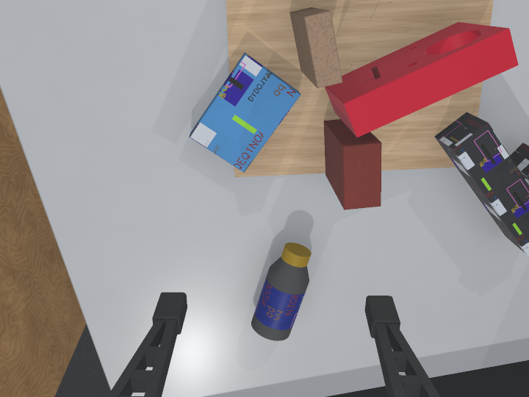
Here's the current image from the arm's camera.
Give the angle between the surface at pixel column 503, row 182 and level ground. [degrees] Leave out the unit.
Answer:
0
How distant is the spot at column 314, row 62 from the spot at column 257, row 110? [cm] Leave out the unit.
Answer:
10.8
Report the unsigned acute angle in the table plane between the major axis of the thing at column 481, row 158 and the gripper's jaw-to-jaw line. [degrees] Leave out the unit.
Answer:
50
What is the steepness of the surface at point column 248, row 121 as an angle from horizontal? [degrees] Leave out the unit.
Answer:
0
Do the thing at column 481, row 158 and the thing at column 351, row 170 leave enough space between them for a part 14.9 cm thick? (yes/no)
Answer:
no
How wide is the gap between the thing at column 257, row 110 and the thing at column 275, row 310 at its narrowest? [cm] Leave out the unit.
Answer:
9.3
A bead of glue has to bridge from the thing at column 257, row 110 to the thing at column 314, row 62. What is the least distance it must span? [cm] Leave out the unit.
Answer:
1.7
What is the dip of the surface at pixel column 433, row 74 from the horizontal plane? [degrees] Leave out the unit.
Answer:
0
